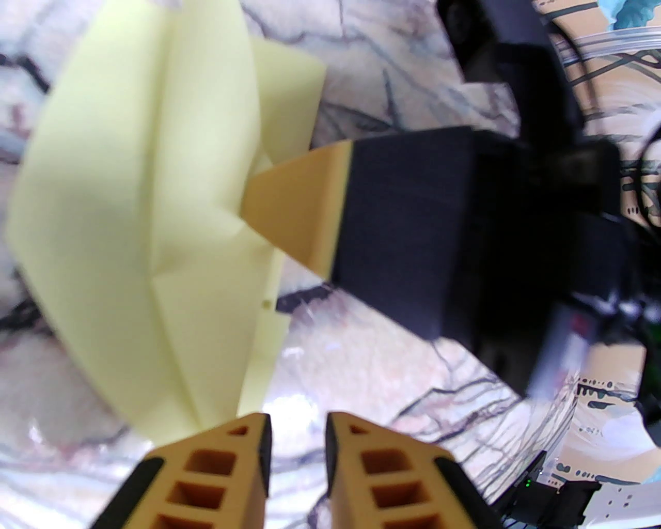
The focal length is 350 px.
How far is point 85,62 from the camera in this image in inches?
3.37

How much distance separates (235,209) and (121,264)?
4.3 centimetres

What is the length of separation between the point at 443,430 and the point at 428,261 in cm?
16.4

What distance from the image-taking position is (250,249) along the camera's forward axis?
0.119m

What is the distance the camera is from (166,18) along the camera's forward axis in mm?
99

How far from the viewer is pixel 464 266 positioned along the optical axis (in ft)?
0.273

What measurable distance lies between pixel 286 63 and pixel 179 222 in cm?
7.8

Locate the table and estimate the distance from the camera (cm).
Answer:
(361, 371), 14.6 cm

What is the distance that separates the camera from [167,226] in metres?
0.104

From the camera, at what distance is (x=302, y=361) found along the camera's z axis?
0.131m

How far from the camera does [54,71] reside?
0.263 ft

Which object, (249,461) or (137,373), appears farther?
(137,373)

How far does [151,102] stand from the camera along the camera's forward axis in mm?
100

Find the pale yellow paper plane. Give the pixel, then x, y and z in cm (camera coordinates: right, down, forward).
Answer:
(134,217), at (-5.2, -1.2, 9.9)

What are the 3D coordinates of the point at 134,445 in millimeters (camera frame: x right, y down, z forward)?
(-58, 67, 97)

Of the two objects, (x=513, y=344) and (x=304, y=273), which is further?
(x=304, y=273)

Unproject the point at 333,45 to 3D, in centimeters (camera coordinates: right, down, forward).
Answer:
(1.6, -9.6, 13.7)

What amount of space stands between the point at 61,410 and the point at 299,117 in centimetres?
13.9

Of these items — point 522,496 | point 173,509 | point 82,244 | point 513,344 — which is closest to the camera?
point 173,509
